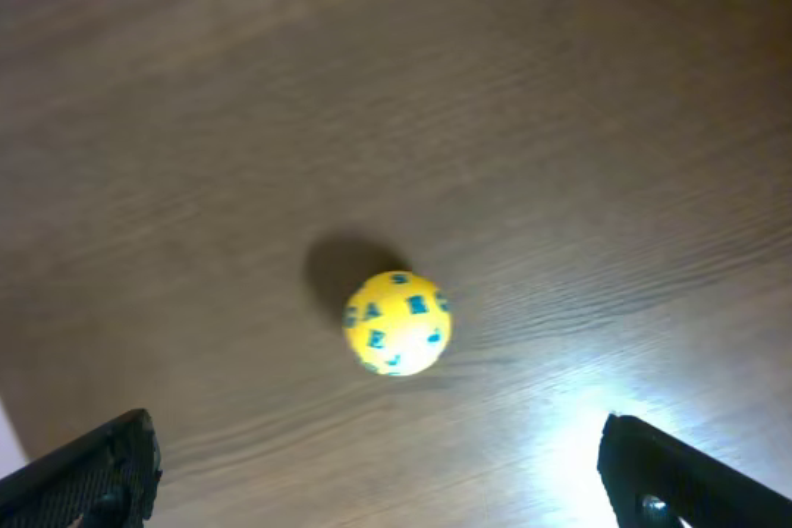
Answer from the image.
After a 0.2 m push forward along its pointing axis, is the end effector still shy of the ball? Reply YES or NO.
NO
